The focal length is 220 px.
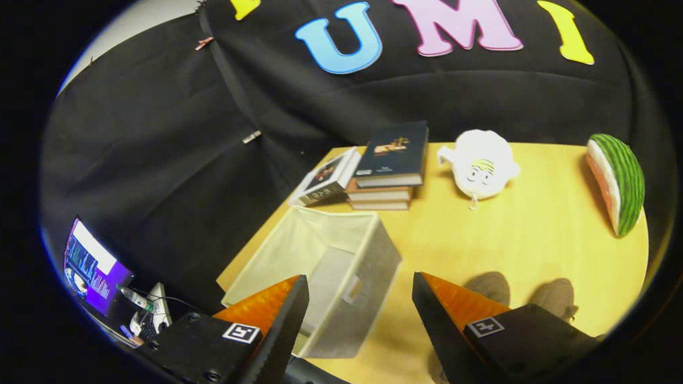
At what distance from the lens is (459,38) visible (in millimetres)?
427

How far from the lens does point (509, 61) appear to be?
393 mm

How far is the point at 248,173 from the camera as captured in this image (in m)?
1.064

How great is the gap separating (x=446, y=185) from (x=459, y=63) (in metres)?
0.454

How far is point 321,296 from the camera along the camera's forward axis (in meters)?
0.418

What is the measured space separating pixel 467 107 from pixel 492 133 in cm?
23.3

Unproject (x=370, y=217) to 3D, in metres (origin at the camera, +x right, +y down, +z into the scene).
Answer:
(0.042, 0.043, 0.319)

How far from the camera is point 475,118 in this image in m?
0.611

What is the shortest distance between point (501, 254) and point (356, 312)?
0.287m

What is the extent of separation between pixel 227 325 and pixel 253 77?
114.8cm

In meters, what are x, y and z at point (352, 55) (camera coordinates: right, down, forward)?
(0.028, -0.561, 0.639)

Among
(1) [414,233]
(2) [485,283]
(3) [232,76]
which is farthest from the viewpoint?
(3) [232,76]

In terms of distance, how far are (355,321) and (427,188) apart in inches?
16.50

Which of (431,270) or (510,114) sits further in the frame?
(510,114)

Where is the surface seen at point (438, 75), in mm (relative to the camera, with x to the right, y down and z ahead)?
(308, -435, 566)

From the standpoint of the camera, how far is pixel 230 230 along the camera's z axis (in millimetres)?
983

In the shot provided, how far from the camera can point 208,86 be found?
2.835 ft

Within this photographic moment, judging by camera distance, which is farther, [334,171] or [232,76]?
[232,76]

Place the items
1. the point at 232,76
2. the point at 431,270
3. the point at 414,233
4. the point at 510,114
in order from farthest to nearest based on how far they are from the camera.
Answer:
the point at 232,76, the point at 510,114, the point at 414,233, the point at 431,270

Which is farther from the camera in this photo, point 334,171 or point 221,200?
point 221,200

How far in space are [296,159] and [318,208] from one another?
0.550m

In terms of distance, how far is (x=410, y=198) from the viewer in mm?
491

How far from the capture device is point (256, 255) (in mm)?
371
